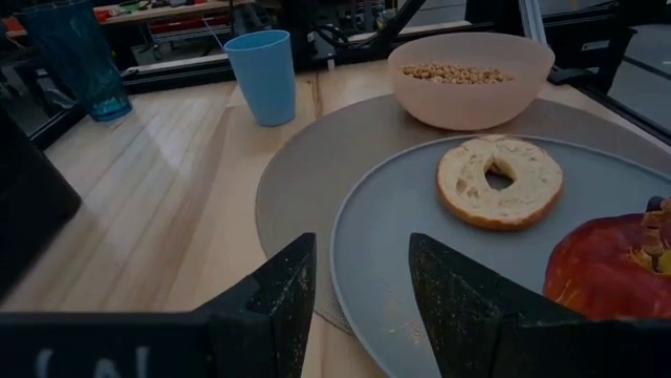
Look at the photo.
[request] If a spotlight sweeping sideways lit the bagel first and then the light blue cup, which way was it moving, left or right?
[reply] Left.
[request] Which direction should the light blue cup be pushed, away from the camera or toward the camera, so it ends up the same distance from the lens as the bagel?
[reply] Toward the camera.
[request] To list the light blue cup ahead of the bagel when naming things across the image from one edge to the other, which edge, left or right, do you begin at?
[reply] Left.
